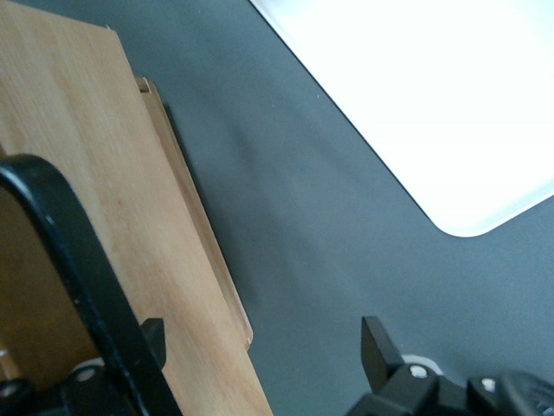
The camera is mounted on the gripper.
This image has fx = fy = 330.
Where along the depth axis is the handle at (69,251), counting from the camera? (in m)
Maybe 0.086 m.
Which object has the greater depth, the spot at (44,71) or the spot at (226,220)?
the spot at (226,220)
Which is the more faraway one, the spot at (106,289) or the spot at (44,317)?
The spot at (44,317), it's more distant.
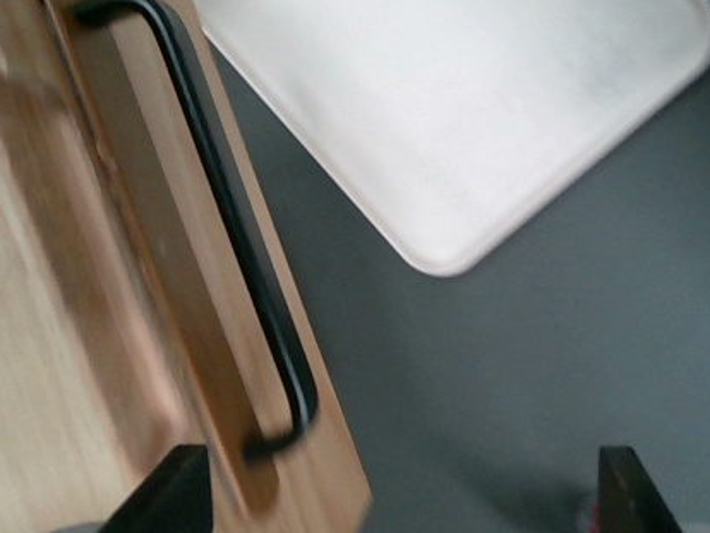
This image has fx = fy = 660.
Where along the depth axis is the spot at (343,192), counting from the camera? (in m)
Maybe 0.493 m.
Which object has the greater depth, the spot at (455,304) or the black handle at (237,211)?
the spot at (455,304)
Which is the more faraway one, the spot at (448,95) or the spot at (222,485)?
The spot at (448,95), it's more distant.
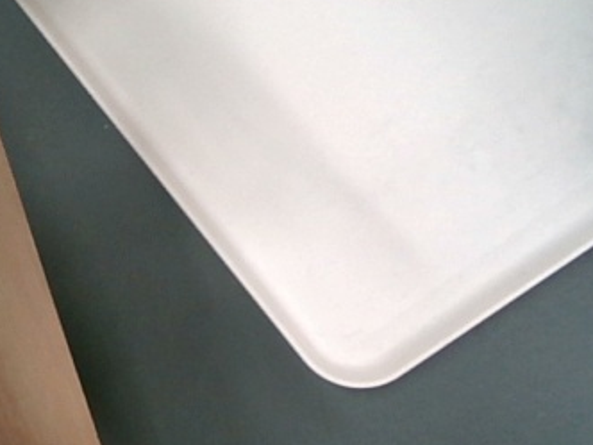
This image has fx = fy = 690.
Where along the depth axis is the spot at (499,433), counting from the camera? (in m)
Maybe 0.364 m.
Which is the more faraway one, the spot at (267,386) or the spot at (526,86)?
The spot at (267,386), it's more distant.
